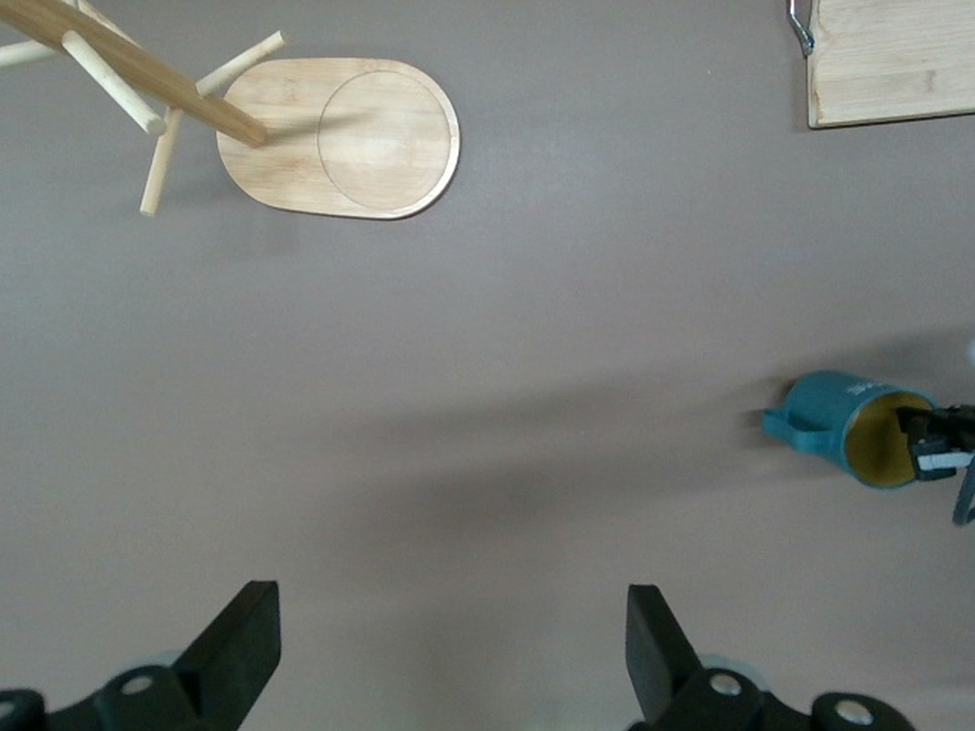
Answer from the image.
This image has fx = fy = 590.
Input: left or right to line up w/ the handle seen at (803,440)?
Output: right
Input: Left of the end effector or right of it, where's the dark teal cup?
Output: right
Input: How far ahead of the fingertips, in the direction they point, is the handle seen at (803,440)?
Output: 324 mm
